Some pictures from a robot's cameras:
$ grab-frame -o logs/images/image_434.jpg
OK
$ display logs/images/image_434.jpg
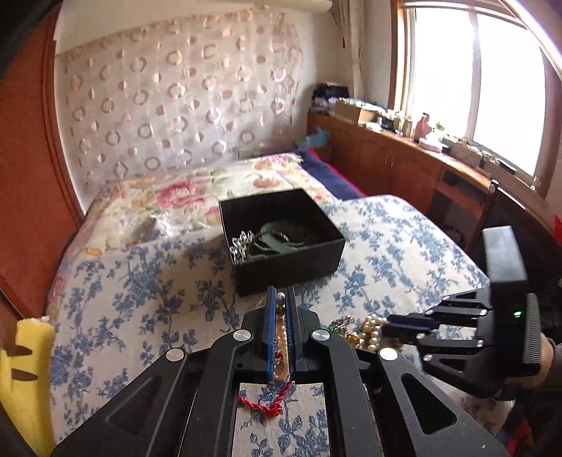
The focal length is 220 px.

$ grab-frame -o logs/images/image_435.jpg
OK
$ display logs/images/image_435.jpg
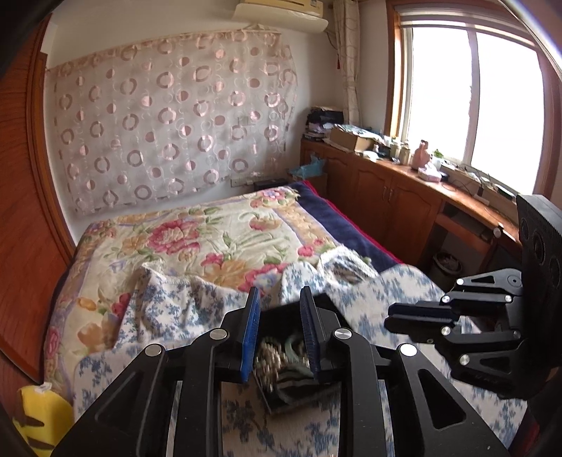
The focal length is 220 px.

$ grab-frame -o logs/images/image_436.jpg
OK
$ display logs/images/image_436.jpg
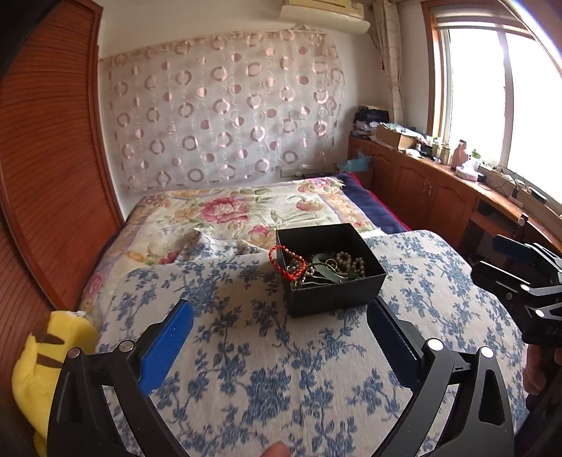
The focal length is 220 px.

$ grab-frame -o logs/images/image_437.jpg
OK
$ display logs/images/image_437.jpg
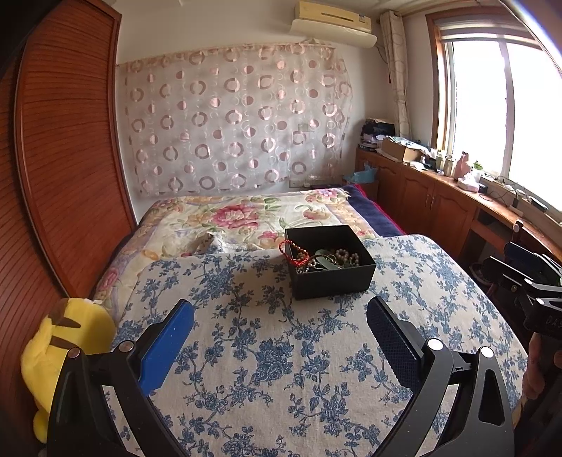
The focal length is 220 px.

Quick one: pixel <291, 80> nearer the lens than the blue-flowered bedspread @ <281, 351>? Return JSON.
{"estimate": false}

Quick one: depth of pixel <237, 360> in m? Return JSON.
{"estimate_m": 0.238}

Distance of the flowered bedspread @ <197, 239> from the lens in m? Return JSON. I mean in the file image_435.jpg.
{"estimate_m": 0.954}

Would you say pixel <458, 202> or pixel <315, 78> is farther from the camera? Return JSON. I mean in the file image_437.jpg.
{"estimate": "pixel <315, 78>"}

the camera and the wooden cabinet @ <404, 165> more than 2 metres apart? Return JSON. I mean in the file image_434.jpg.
{"estimate": false}

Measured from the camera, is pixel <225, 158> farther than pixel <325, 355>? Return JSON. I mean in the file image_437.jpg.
{"estimate": true}

